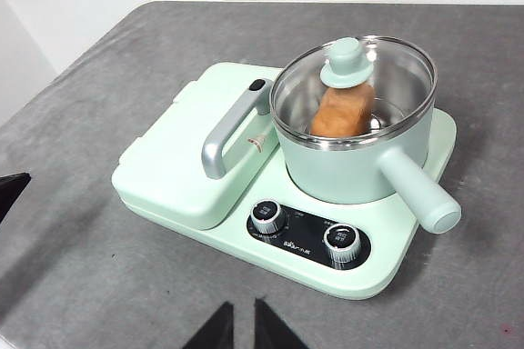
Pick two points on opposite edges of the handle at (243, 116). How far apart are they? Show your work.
Actual size ~ 13.2 cm
Edge pixels: (205, 171), (269, 80)
Size in pixels = sqrt((269 - 205)**2 + (171 - 80)**2) = 111 px
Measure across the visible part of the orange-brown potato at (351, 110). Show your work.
Actual size ~ 4.9 cm
Edge pixels: (321, 105), (370, 114)
Size in pixels = sqrt((370 - 321)**2 + (114 - 105)**2) = 50 px
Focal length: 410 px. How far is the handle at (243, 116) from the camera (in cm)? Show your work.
Distance from the camera = focal length * actual size / size in pixels = 410 * 13.2 / 111 = 48.8 cm
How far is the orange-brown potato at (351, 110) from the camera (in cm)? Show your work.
Distance from the camera = focal length * actual size / size in pixels = 410 * 4.9 / 50 = 40.2 cm
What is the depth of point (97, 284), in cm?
52.5
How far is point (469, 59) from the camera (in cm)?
57.9
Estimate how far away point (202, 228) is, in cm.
45.5
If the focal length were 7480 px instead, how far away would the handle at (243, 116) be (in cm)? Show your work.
Distance from the camera = focal length * actual size / size in pixels = 7480 * 13.2 / 111 = 889.5 cm
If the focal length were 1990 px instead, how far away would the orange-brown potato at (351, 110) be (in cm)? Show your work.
Distance from the camera = focal length * actual size / size in pixels = 1990 * 4.9 / 50 = 195.0 cm
